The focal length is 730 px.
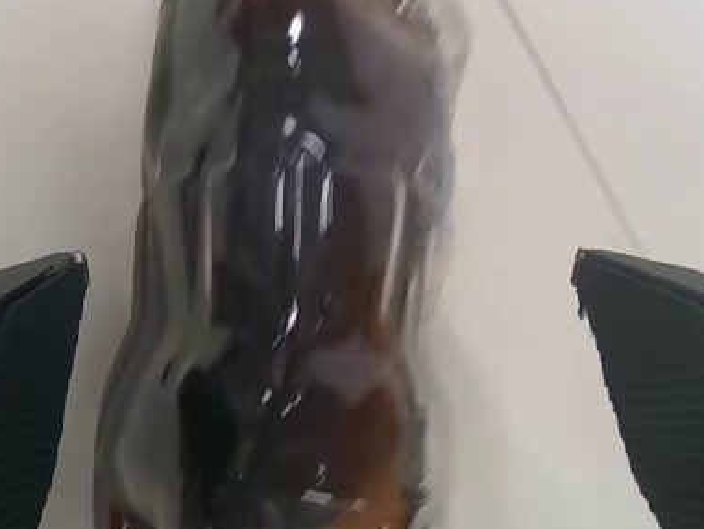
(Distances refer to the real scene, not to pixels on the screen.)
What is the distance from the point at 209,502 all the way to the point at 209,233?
0.034m

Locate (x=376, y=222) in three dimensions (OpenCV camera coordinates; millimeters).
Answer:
(3, -6, 101)

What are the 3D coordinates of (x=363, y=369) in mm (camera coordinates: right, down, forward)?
(1, 13, 96)

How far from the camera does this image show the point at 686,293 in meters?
0.084

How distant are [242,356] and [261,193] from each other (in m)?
0.021

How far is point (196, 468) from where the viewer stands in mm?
91

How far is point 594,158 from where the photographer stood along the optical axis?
24.7 cm

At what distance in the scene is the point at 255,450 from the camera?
0.289 ft

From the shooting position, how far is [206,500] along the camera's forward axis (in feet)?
0.296

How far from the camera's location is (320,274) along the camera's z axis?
0.095 m

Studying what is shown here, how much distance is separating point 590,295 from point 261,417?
49 millimetres

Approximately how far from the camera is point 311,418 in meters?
0.090

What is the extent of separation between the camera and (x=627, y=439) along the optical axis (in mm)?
97

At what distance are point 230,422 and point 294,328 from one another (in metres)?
0.014

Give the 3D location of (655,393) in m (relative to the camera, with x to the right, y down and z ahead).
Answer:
(0.035, 0.015, 0.090)

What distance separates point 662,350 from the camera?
88 mm

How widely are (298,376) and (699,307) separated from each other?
45mm
